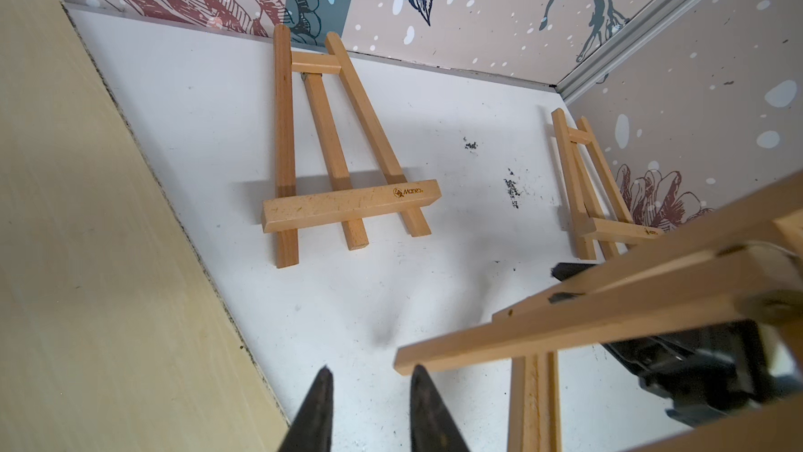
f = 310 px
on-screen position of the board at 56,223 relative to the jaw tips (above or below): above
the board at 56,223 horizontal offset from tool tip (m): left: 0.223
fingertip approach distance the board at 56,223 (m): 0.126
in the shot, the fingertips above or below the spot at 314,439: above
